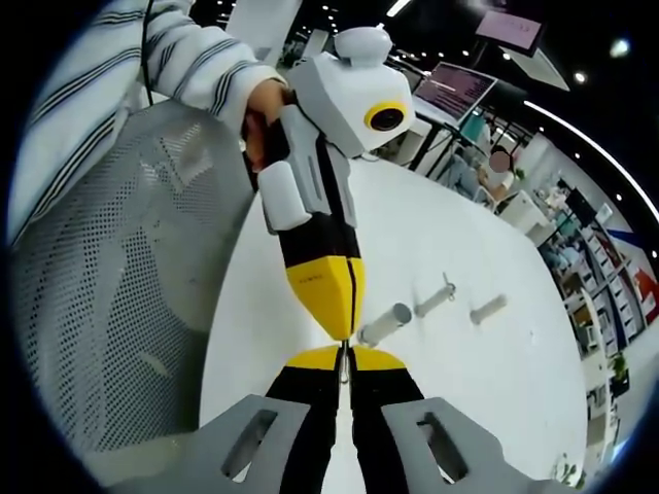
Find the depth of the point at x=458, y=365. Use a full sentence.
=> From the look of it, the point at x=458, y=365 is 22.4 centimeters from the camera.
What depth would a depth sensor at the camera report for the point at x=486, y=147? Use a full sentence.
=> From the viewpoint of this photo, the point at x=486, y=147 is 144.9 centimeters away.
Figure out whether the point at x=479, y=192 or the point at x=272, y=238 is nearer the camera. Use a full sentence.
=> In the comparison between the point at x=272, y=238 and the point at x=479, y=192, the closer to the camera is the point at x=272, y=238.
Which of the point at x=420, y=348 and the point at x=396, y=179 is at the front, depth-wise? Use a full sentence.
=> Depth-wise, of the point at x=420, y=348 and the point at x=396, y=179, the nearer is the point at x=420, y=348.
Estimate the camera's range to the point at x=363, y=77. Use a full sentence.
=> From where the picture was taken, the point at x=363, y=77 is about 9.0 centimeters away.
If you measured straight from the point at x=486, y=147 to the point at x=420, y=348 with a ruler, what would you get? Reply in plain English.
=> Straight-line distance, the point at x=486, y=147 to the point at x=420, y=348: 199.6 centimeters.
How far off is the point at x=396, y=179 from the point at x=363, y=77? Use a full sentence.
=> The 3D distance between the point at x=363, y=77 and the point at x=396, y=179 comes to 42.4 centimeters.
